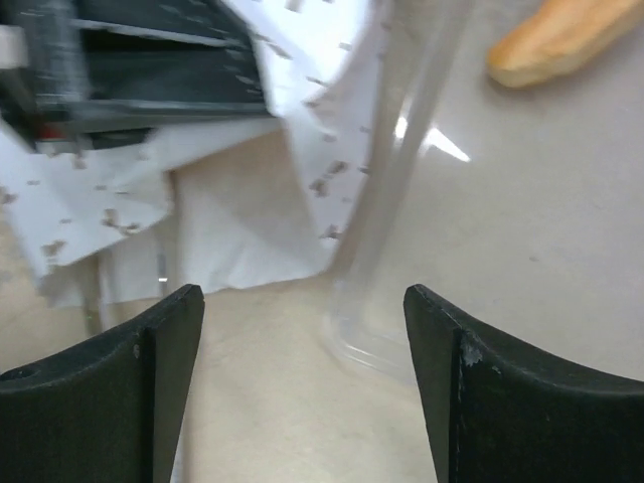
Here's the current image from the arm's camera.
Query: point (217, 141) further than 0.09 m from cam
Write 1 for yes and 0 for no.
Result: 1
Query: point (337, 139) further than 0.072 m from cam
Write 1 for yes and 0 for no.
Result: 1
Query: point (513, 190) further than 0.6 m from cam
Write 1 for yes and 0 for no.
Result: 0
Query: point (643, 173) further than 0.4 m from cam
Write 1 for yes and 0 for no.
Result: 0
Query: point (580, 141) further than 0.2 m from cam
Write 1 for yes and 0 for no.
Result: 1
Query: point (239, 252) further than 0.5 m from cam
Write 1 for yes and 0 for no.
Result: 0
